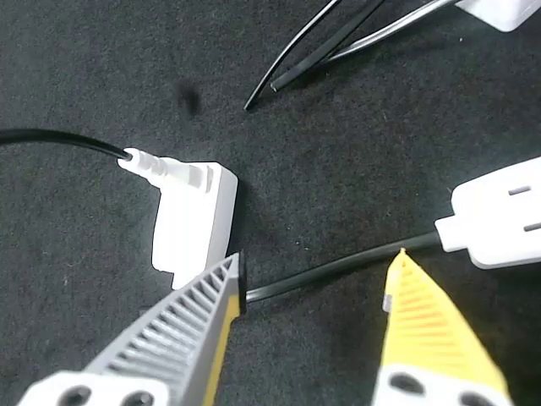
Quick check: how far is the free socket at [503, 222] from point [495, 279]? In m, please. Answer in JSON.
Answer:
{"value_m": 0.024}
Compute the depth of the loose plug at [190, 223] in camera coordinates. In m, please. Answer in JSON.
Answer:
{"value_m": 0.161}
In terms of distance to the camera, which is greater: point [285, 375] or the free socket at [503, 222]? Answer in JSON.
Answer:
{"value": "point [285, 375]"}
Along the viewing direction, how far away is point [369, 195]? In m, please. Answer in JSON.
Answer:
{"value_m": 0.155}
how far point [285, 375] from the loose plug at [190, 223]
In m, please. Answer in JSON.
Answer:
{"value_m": 0.071}
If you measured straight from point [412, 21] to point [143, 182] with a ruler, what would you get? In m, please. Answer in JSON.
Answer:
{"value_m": 0.145}
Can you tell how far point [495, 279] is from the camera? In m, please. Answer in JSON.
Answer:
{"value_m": 0.132}
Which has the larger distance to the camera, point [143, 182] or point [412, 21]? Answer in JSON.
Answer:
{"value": "point [143, 182]"}
